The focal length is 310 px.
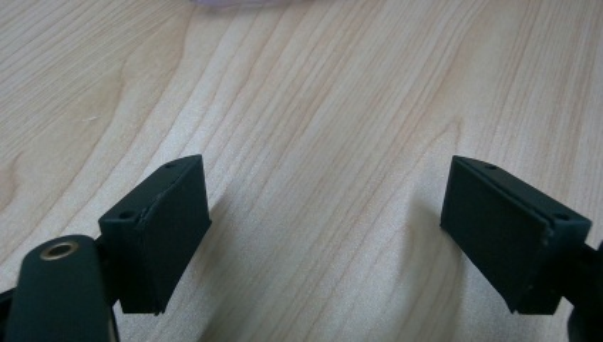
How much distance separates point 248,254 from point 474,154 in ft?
0.29

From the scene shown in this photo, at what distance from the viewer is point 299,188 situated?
0.11m

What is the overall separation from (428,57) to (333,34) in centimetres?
4.4

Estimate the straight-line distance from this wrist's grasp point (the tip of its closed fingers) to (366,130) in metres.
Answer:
0.02

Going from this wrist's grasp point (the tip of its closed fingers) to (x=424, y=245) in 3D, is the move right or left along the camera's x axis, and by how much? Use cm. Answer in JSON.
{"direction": "right", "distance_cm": 3.0}

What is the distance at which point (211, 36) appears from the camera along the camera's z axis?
14.1 cm

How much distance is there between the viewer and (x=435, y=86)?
12.9cm

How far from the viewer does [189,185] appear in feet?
0.27

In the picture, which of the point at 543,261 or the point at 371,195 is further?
the point at 371,195

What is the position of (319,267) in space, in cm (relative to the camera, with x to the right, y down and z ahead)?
(0.5, 3.0, 9.6)

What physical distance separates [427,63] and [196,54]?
0.332ft

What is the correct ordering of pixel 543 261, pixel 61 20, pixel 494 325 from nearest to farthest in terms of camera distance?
pixel 543 261 < pixel 494 325 < pixel 61 20

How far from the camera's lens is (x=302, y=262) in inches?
3.81

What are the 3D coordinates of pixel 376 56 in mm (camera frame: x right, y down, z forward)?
(33, -51, 136)

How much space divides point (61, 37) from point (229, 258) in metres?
0.13

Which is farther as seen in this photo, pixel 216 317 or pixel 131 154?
pixel 131 154

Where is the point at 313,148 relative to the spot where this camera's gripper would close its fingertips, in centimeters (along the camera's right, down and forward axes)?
(-0.5, -1.0, 0.3)

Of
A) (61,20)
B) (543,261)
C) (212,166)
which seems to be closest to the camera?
(543,261)

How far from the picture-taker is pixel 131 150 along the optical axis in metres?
0.11

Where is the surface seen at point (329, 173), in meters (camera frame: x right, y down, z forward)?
(0.010, 0.001, 0.111)

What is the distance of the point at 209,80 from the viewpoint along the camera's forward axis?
0.13 metres

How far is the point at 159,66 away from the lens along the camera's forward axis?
133 millimetres

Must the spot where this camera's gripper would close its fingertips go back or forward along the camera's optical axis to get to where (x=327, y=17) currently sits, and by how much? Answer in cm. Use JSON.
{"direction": "forward", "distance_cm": 3.5}

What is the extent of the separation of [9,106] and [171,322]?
4.38 inches

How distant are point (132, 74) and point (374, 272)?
0.12m

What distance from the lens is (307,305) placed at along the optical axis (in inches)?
3.59

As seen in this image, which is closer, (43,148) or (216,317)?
(216,317)
